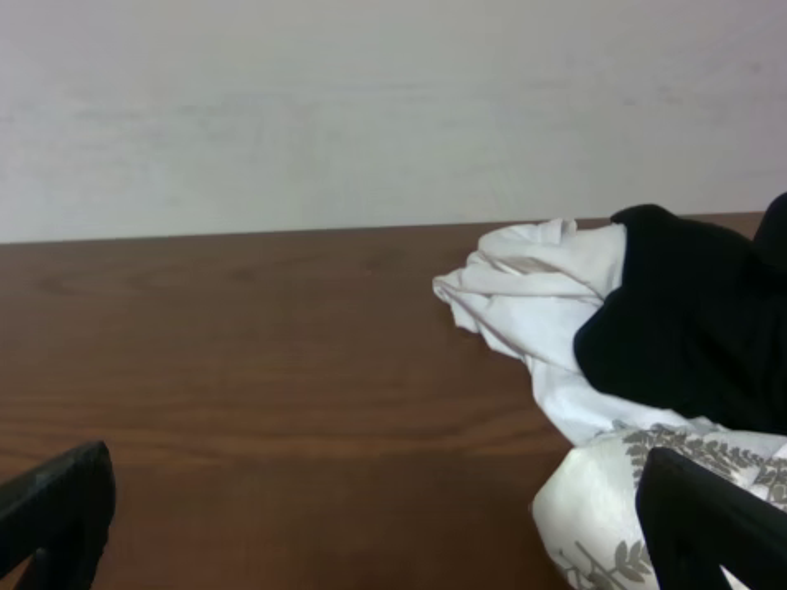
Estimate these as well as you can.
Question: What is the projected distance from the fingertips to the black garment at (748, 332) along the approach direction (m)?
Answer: Roughly 0.211 m

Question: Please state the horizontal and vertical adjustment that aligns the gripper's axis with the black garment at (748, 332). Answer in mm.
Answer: Right: 224 mm, then down: 82 mm

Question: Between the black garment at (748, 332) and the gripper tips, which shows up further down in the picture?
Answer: The gripper tips

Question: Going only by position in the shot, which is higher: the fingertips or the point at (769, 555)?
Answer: The fingertips

